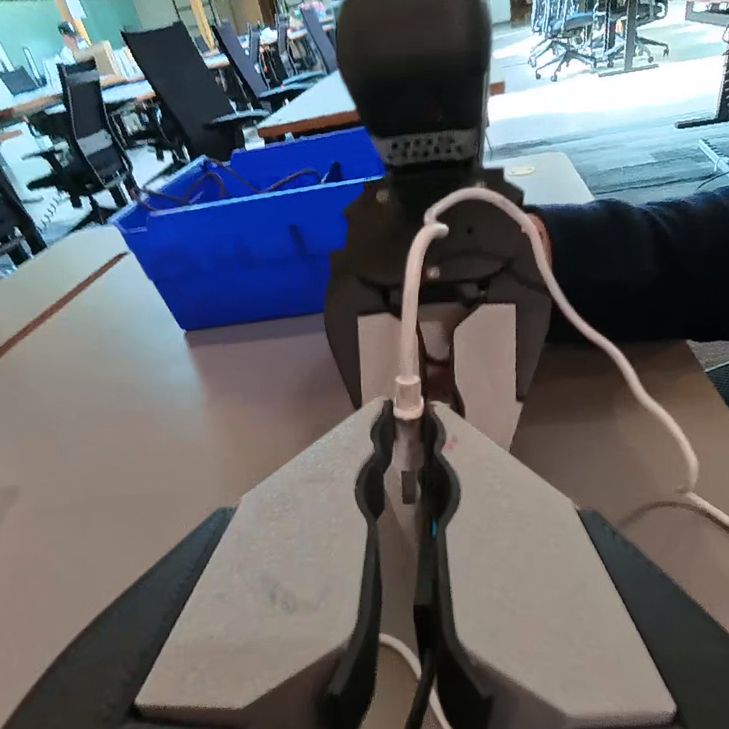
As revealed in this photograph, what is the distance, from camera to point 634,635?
0.065 meters

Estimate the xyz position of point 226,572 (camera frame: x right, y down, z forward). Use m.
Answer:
(-0.020, 0.032, 0.080)

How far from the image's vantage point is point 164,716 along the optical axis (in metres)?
0.060

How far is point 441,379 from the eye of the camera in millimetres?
262

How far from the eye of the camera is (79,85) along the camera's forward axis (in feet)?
11.946

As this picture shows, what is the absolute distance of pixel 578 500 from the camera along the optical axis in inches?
9.73

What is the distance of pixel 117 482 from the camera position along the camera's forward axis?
34.1 centimetres

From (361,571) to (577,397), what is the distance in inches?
10.67

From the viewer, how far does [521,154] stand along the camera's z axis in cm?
392.8

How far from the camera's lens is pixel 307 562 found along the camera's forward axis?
8.0 cm

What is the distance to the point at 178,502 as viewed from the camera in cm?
31.1

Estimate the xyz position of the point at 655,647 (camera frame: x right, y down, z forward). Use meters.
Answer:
(0.038, 0.037, 0.063)

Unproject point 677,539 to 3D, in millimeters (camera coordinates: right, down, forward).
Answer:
(134, 76, 215)
